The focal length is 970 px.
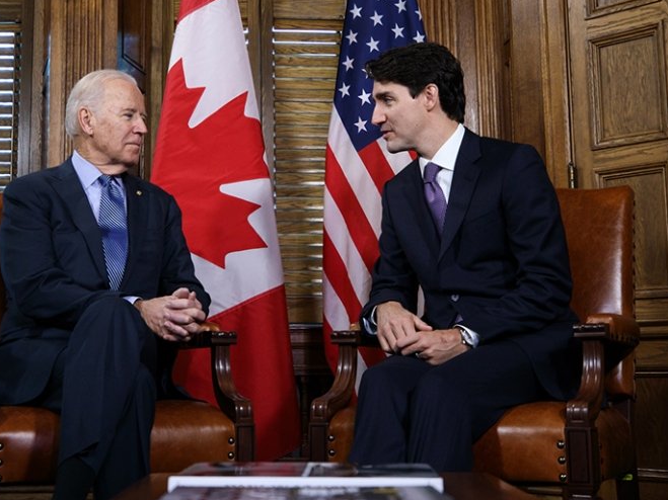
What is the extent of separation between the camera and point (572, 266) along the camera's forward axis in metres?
2.75

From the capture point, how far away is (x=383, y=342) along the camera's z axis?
2.49m

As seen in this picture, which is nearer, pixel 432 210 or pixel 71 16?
pixel 432 210

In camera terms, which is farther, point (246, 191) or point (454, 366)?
point (246, 191)

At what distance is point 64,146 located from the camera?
3.75 metres

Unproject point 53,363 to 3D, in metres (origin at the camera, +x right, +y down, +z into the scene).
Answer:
(-0.69, 0.28, 2.35)

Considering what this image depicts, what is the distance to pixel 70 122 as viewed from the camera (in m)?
2.88

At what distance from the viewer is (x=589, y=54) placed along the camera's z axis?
3.72m

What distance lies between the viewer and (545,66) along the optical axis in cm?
381

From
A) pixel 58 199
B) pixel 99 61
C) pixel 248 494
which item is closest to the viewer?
pixel 248 494

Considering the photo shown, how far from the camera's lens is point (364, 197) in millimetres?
3450

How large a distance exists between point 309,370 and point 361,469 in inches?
95.5

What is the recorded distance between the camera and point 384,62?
2780 millimetres

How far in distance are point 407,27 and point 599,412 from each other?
182 cm

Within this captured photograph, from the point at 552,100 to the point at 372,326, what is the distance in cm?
157

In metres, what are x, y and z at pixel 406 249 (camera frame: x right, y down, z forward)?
(0.20, 0.00, 2.67)

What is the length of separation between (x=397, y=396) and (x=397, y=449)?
0.41ft

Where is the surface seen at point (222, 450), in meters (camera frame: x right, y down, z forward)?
(-0.28, 0.50, 2.42)

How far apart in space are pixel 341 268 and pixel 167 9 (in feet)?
5.33

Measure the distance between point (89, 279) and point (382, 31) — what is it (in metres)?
1.60

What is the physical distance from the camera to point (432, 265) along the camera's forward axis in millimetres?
2602

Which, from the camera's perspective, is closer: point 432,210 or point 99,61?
point 432,210

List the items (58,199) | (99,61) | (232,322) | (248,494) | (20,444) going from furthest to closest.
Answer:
(99,61) > (232,322) > (58,199) > (20,444) > (248,494)
